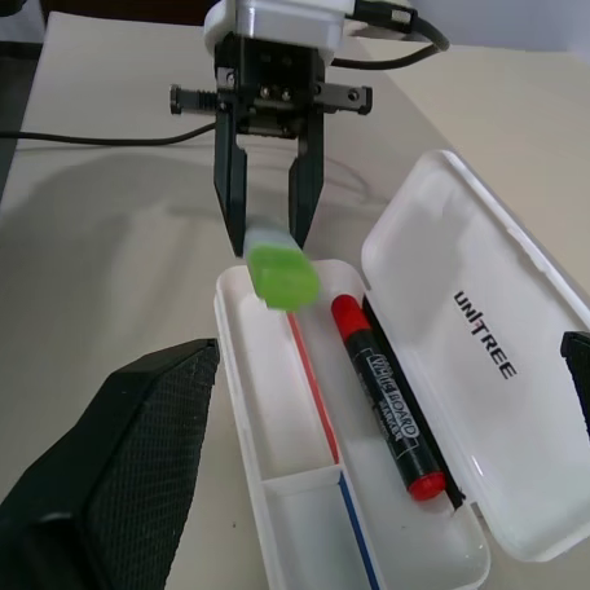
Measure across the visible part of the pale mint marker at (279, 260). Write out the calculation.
Real size ~ 2.6 cm
Edges: (251, 275), (300, 251)
Size in the image = sqrt((300 - 251)**2 + (275 - 251)**2) = 55 px
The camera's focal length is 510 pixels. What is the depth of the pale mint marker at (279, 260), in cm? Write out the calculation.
Depth = focal length * real size / size in the image = 510 * 2.6 / 55 = 24.1 cm
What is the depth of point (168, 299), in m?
0.302
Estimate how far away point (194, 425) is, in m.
0.089
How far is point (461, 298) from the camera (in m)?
0.254
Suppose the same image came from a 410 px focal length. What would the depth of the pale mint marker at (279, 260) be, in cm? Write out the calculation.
Depth = focal length * real size / size in the image = 410 * 2.6 / 55 = 19.4 cm
